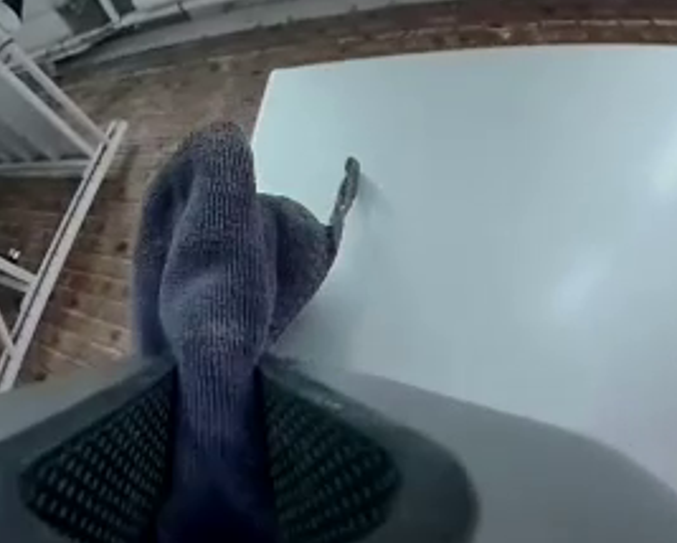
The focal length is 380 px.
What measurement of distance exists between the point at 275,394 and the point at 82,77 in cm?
189.8

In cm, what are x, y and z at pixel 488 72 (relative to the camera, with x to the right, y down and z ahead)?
(7.7, -9.0, 17.2)

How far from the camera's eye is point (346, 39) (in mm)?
1084

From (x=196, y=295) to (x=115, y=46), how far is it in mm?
1881

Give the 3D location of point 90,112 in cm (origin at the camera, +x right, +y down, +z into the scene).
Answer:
(-97.0, -60.4, 121.3)

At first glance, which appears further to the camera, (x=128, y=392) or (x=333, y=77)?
(x=333, y=77)

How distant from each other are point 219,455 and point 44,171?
145.1cm

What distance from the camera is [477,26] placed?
100.2 cm

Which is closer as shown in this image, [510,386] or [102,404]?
[102,404]

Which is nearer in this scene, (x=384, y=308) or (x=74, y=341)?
(x=384, y=308)

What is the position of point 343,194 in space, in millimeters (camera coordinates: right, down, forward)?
(3, -32, 162)

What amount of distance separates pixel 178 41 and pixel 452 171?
156.2 cm

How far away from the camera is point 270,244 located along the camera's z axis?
109 millimetres

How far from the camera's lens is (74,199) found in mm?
901

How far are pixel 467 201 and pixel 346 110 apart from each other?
0.245ft

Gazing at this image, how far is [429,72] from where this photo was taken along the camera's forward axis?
180mm

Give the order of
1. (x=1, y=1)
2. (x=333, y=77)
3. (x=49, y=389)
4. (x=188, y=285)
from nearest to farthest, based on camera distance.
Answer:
(x=49, y=389)
(x=188, y=285)
(x=333, y=77)
(x=1, y=1)

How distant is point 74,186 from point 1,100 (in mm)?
409

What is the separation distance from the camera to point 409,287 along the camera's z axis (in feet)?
0.483

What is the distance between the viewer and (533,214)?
148 millimetres

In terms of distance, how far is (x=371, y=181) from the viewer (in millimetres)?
165

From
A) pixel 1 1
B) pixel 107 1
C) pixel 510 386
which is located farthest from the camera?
pixel 107 1

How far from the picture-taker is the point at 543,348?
13.2 centimetres
